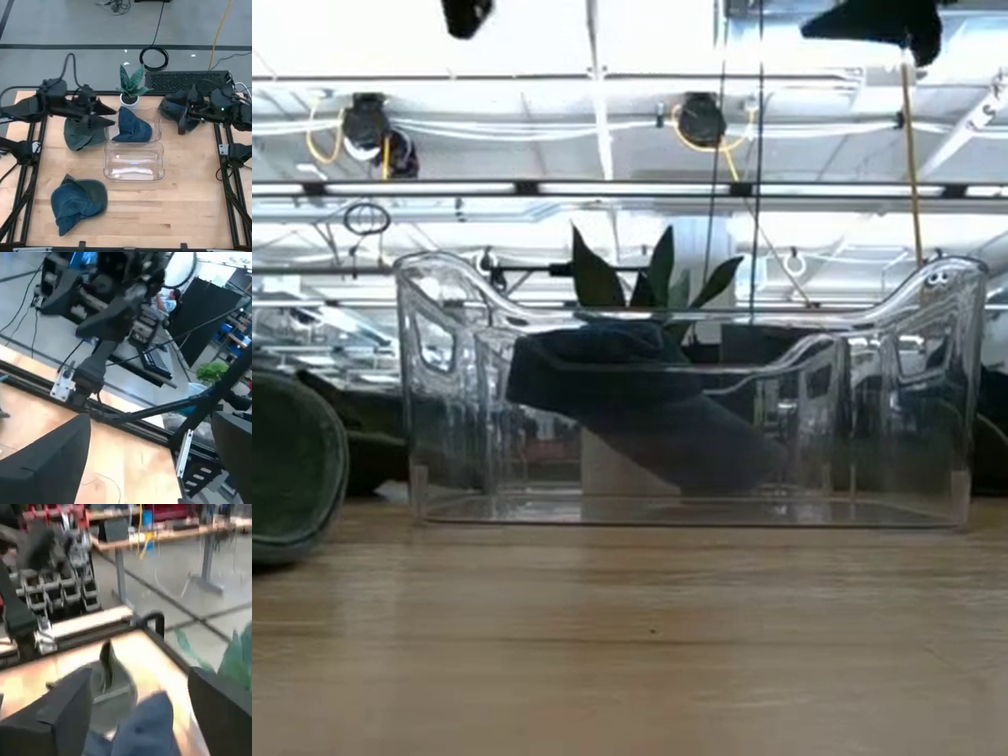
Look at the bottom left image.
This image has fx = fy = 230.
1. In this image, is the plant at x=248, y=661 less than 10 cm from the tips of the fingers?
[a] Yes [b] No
[b]
